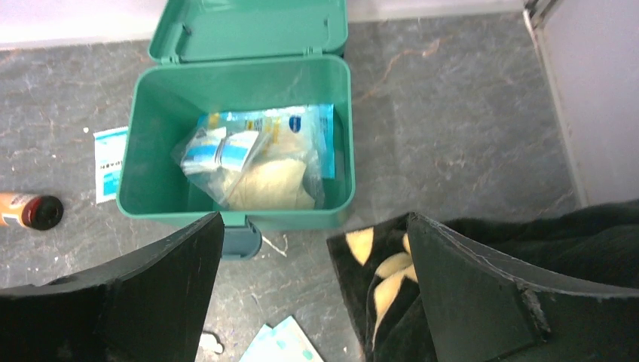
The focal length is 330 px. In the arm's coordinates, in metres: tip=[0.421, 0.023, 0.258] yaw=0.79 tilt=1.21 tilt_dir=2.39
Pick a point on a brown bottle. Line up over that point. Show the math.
Brown bottle: at (29, 210)
Going straight down, the gripper lands at: (332, 262)
Offset right in the image: about -0.360 m
Offset up in the image: about 0.058 m
Image right, in the arm's axes = (cos(yaw), sin(yaw)) = (cos(0.79), sin(0.79)) = (0.704, 0.710)
Image up, in the arm's axes = (-sin(yaw), cos(yaw)) = (-0.710, 0.704)
Move = offset right * image right + offset up * image up = -0.360 * (0.704, 0.710) + 0.058 * (-0.710, 0.704) = (-0.295, -0.215) m
New position = tip + move = (0.421, 0.023) + (-0.295, -0.215) = (0.126, -0.192) m
Distance to move = sqrt((-0.295)^2 + (-0.215)^2) = 0.365 m
Lined up already (within 0.02 m)? 0.365 >= 0.02, so no
